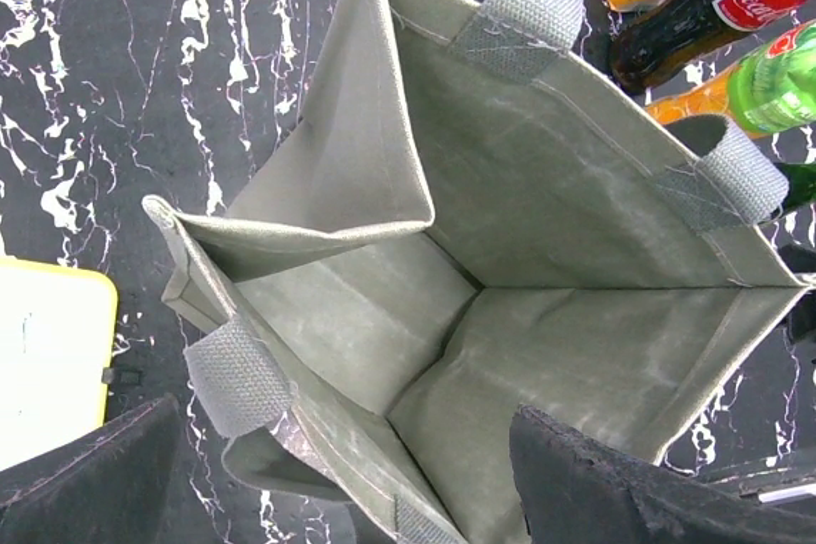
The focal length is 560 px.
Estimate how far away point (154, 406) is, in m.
0.135
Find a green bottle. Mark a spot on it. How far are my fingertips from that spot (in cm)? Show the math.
Where the fingertips would meet: at (342, 410), depth ≈ 14.9 cm
Green bottle: at (773, 82), depth ≈ 38.5 cm
Forward = object depth - fingertip depth = 38.5 - 14.9 = 23.6 cm
Right of the fingertips ≈ 29.8 cm
Down from the fingertips ≈ -19.8 cm
Distance = √(forward² + right² + down²) = √(23.6² + 29.8² + (-19.8)²) = 42.9 cm
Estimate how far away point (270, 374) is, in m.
0.201
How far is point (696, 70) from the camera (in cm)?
54.8
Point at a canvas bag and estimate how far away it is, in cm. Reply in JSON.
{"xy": [475, 239], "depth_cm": 44.6}
